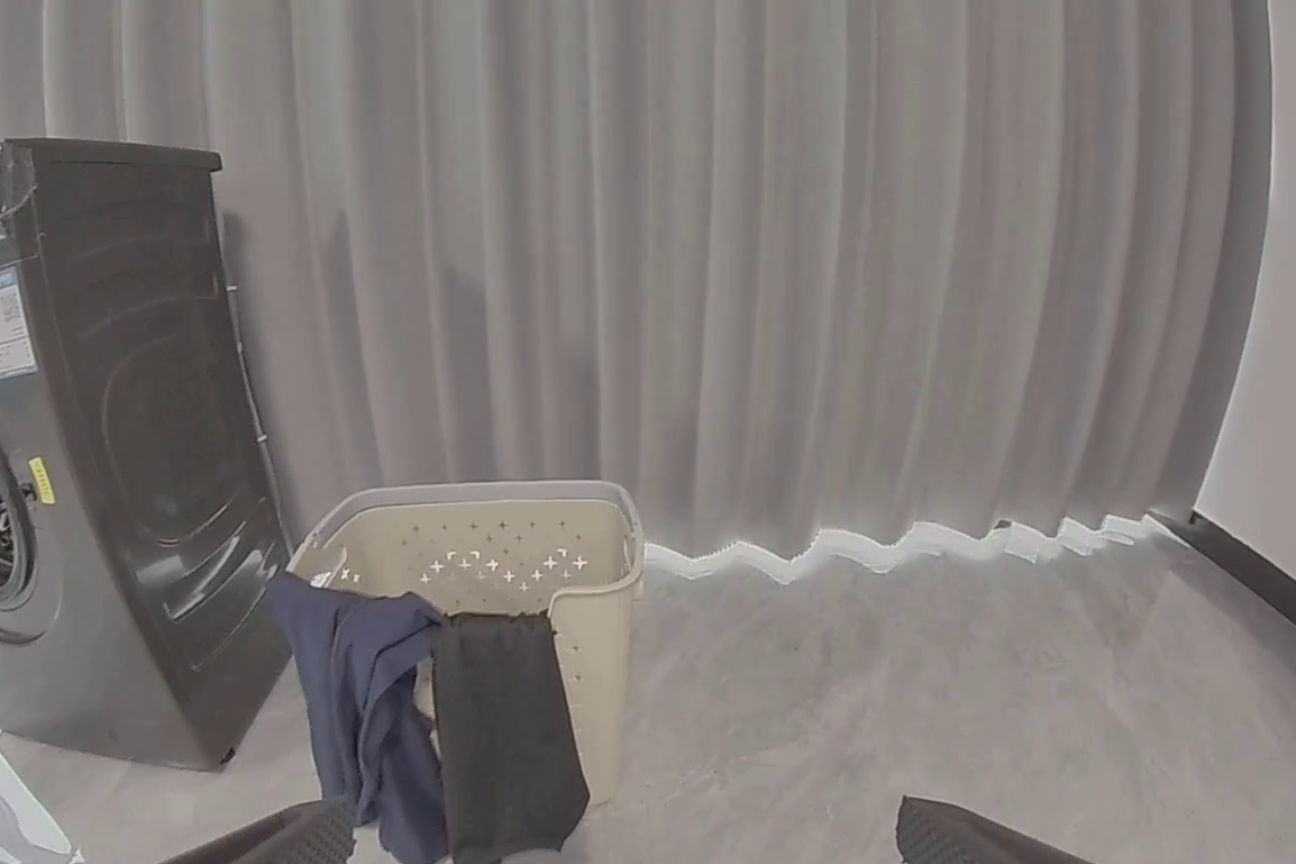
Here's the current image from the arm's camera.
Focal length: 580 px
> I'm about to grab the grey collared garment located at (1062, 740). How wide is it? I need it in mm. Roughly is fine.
not in the image
> What's the minimum gripper opening that fits around the black garment located at (504, 738)? I need it in mm. Roughly is fine.
141 mm
> Locate the beige laundry basket and estimate the distance from the camera (mm).
(553, 552), 789 mm
> Can you tell how far the navy garment is from the camera? I need it in mm. Roughly is fine.
526 mm
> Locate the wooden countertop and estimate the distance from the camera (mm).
no wooden countertop in view
